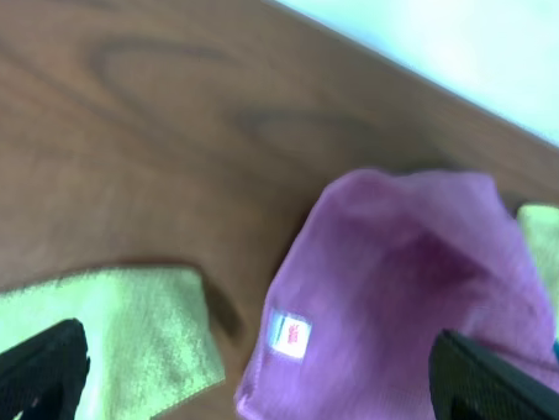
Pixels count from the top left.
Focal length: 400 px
Query: what is distance between the surface at (349, 304) and the surface at (359, 145)
[meters]
Result: 0.120
Query: Find the distance between the surface at (380, 250) and the camera. [meters]
Result: 0.275
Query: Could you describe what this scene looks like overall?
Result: A purple cloth and a light green cloth lie on a dark brown wood-grain surface, with a bit more green at the right edge. Two black gripper tips show in the bottom corners, and a pale bluish-white area fills the upper right corner.
Query: Give me the depth of the surface at (538, 167). [meters]
Result: 0.362
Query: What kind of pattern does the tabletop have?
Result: It has a dark brown wood grain with wavy, swirling streaks.
Query: Which sits closer to the camera, the surface at (359, 145) or the white tag @ (290, 337), in this frame?
Result: white tag @ (290, 337)
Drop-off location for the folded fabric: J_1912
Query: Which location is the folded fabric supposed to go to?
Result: The folded fabric should go to J_1912.
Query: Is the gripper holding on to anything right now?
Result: No, it doesn't appear to be gripping anything
